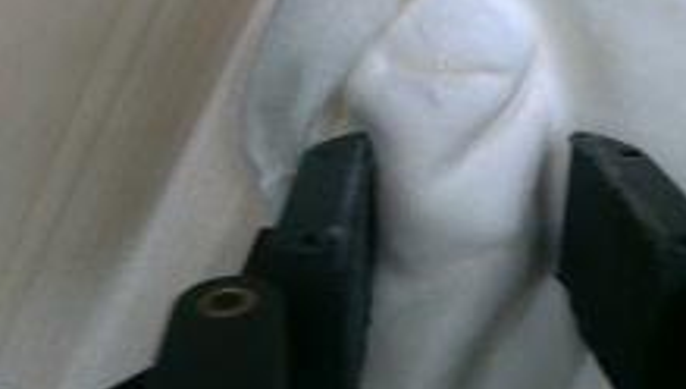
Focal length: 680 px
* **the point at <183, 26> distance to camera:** 4.8in
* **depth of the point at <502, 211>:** 3.6in
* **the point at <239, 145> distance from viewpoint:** 4.6in
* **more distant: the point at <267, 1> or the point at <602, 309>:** the point at <267, 1>
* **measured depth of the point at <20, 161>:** 4.8in
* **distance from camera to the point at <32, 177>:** 4.7in
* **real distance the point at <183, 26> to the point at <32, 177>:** 1.4in
